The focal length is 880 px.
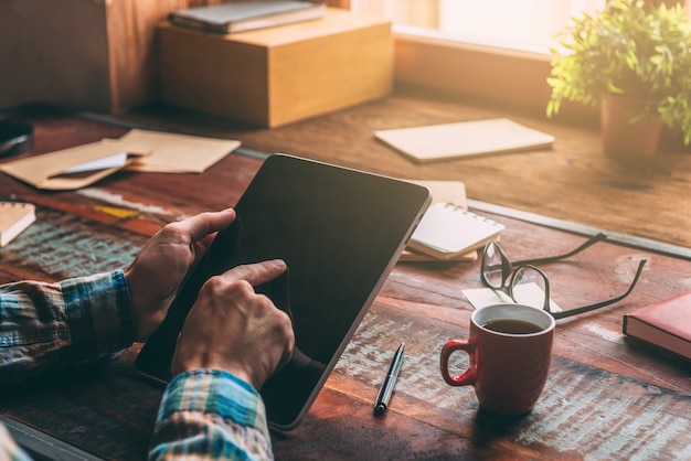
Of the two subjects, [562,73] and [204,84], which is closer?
[562,73]

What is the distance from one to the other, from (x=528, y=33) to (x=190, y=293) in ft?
4.72

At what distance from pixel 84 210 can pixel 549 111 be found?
0.94 meters

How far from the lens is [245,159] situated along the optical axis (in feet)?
5.79

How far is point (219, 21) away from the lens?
2.04 m

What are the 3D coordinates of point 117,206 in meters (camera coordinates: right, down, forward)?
(-0.39, -0.04, 1.51)

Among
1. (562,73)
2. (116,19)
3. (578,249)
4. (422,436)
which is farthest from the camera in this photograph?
(116,19)

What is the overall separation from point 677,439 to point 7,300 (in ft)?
2.38

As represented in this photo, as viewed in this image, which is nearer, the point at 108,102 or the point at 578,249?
the point at 578,249

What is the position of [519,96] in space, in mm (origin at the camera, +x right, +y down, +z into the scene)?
(424, -327, 2146)

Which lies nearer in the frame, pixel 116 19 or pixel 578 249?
pixel 578 249

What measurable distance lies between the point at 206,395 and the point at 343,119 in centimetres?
134

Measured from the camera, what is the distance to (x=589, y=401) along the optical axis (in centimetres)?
92

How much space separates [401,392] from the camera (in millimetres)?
949

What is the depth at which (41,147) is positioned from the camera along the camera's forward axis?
72.9 inches

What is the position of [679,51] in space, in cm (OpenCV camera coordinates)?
(61, -33, 161)

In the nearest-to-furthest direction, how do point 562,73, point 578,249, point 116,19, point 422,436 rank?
point 422,436 → point 578,249 → point 562,73 → point 116,19

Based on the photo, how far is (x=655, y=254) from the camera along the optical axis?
1.30m

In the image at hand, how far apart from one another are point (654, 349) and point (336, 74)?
1264mm

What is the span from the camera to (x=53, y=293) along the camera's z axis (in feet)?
3.31

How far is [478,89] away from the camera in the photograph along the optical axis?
2223 mm

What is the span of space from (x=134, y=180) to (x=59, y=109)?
0.63 m

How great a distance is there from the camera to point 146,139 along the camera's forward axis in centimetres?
187
